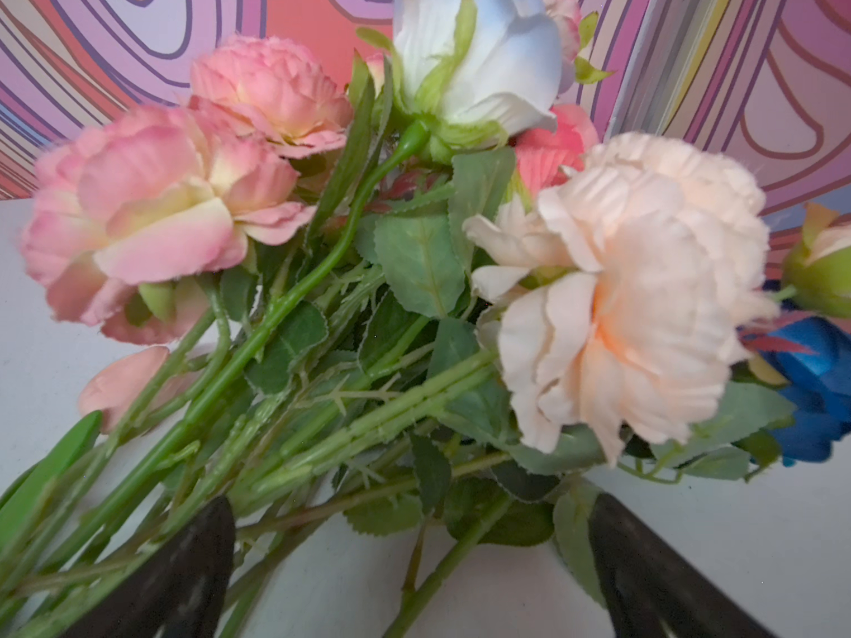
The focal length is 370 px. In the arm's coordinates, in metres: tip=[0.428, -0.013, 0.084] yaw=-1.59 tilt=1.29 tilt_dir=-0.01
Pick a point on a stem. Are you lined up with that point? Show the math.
Stem: at (418, 601)
Spot straight below the gripper: (405, 571)
Offset right in the picture ≈ 0.004 m
Offset up in the picture ≈ -0.008 m
Picture right, in the arm's axes = (cos(yaw), sin(yaw)) = (cos(-1.59), sin(-1.59)) = (-0.019, -1.000)
Picture up, in the arm's axes = (-sin(yaw), cos(yaw)) = (1.000, -0.019)
Move = offset right × picture right + offset up × picture up = 0.004 × (-0.019, -1.000) + (-0.008) × (1.000, -0.019) = (-0.008, -0.004) m
New position = tip + move = (0.428, -0.013) + (-0.008, -0.004) = (0.420, -0.017) m
Length of the move = √((-0.008)² + (-0.004)²) = 0.009 m
Lined up (within 0.02 m)? 0.009 < 0.02, so yes
